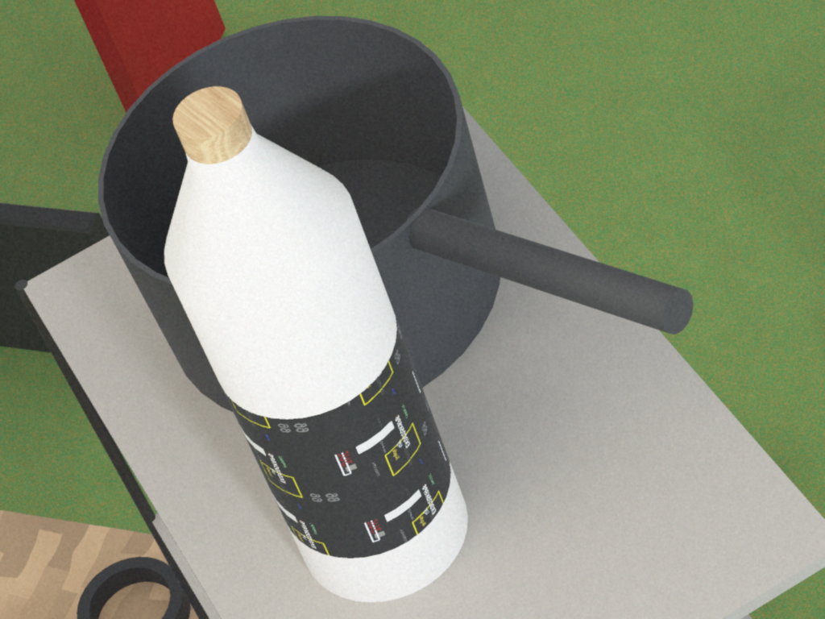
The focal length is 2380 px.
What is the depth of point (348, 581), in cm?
119.0
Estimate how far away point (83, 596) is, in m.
2.154
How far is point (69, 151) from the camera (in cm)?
374.2
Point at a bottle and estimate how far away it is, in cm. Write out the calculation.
Pixel: (310, 356)
Opposite edges: (216, 375), (392, 308)
Size in pixels = √((392 - 216)² + (375 - 308)²) = 188 px
Actual size ≈ 8.6 cm
Distance from the camera = focal length × actual size / size in pixels = 2380 × 8.6 / 188 = 108.9 cm
